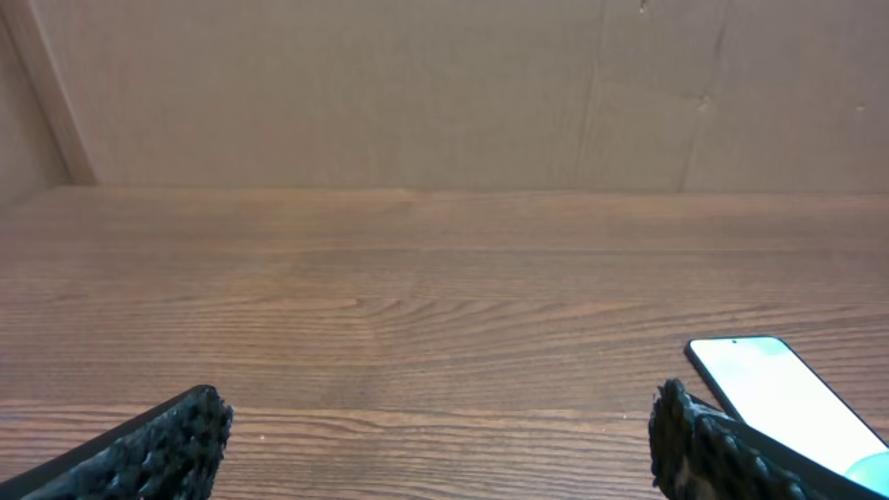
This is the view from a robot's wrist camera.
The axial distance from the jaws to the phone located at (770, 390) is 6.3 inches.
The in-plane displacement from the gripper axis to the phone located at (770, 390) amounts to 8.7 inches to the right and 5.8 inches down.
